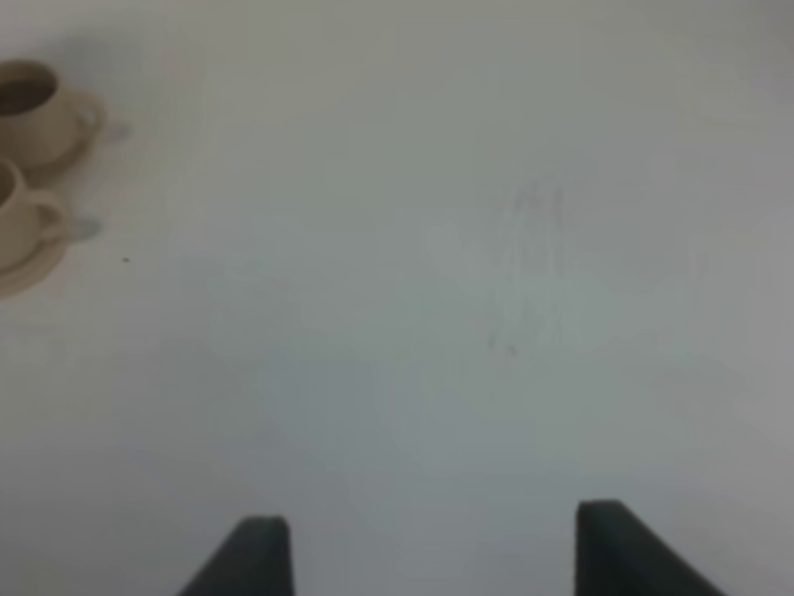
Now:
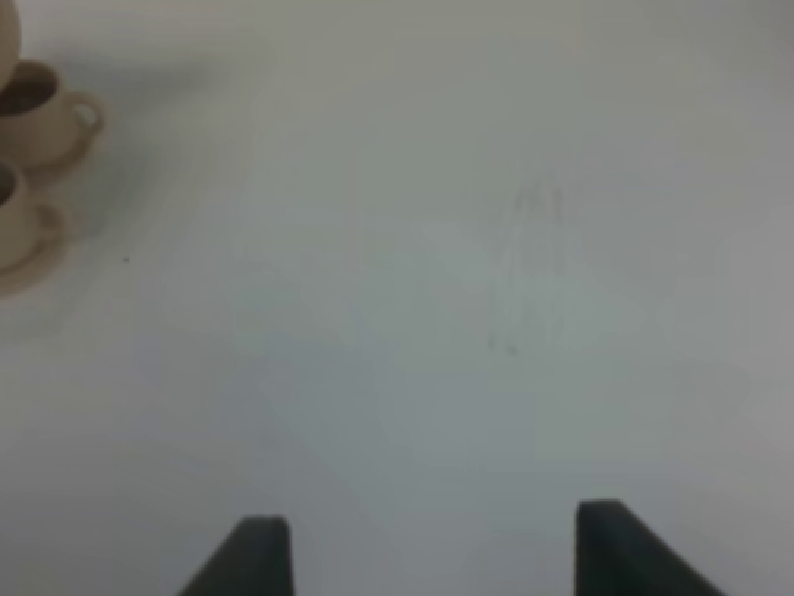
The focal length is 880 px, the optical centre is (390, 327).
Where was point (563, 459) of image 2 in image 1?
[561, 460]
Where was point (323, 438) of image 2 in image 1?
[322, 439]
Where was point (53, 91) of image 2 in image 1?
[53, 90]
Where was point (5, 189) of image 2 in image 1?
[4, 189]
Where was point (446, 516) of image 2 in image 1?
[445, 516]
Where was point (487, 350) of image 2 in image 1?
[485, 351]
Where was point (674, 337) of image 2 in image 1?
[672, 338]
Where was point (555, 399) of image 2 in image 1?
[554, 400]
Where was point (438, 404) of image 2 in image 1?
[437, 405]
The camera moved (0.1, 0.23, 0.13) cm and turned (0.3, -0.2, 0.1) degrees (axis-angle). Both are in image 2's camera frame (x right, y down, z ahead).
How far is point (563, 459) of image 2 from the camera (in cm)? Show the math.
In image 1: (561, 460)
Lens distortion: small
With the camera's turn undone = (561, 460) rotated by (-0.3, 0.2, -0.1) degrees = (565, 465)
Disparity in y = 465 - 459 = 6 px, too small to triangulate
Estimated depth ~ 37.0 cm
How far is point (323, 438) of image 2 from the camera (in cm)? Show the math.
In image 1: (322, 439)
Lens distortion: small
With the camera's turn undone = (322, 439) rotated by (-0.3, 0.2, -0.1) degrees = (325, 444)
Disparity in y = 444 - 438 = 6 px, too small to triangulate
Estimated depth ~ 37.8 cm
